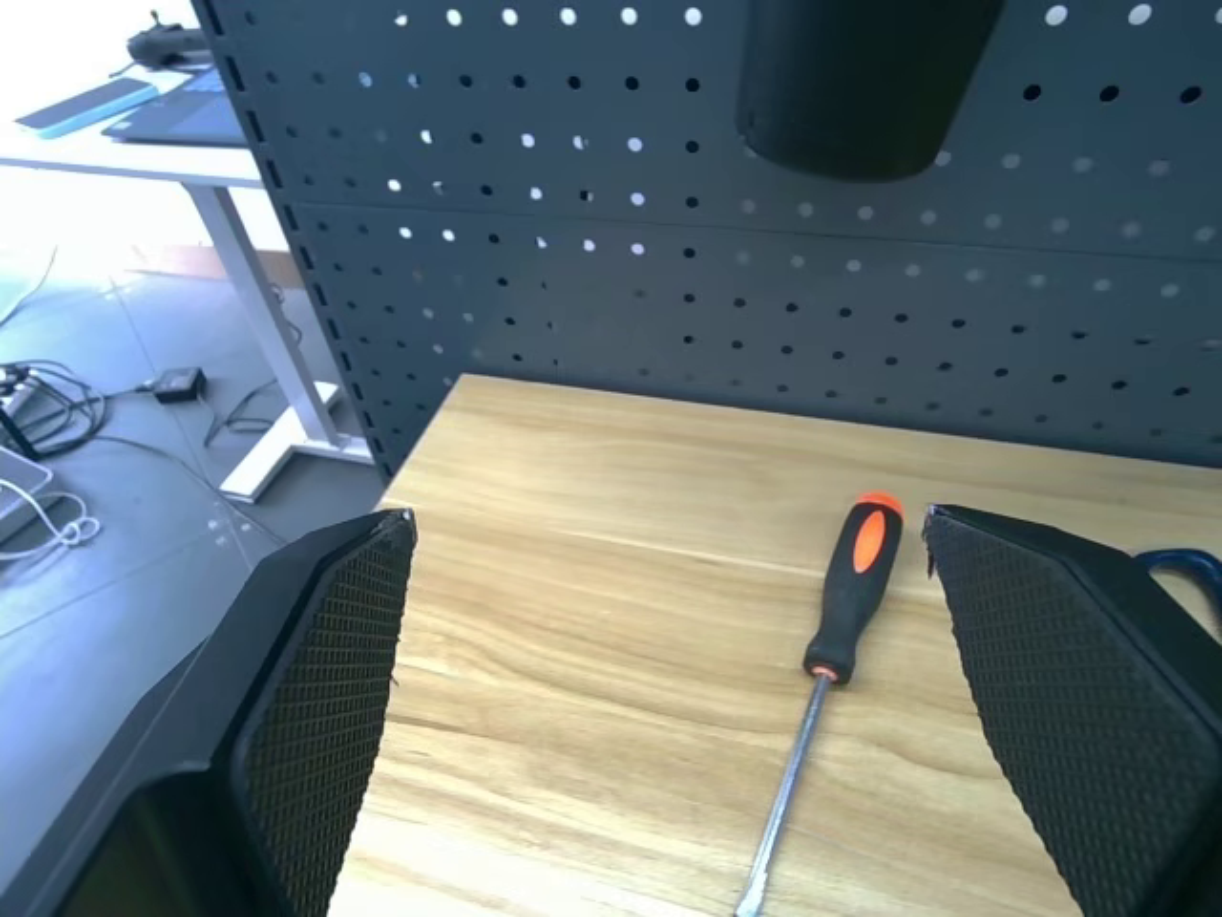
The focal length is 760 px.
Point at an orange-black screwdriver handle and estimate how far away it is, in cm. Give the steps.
Location: (860, 572)
Edge pixels: (827, 577), (881, 595)
Size in the image = √((881 - 827)² + (595 - 577)²) = 57 px
True size ≈ 2.1 cm
Depth = focal length × true size / size in the image = 760 × 2.1 / 57 = 28.0 cm
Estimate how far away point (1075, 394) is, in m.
0.339
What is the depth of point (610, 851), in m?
0.252
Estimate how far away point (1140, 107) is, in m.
0.254
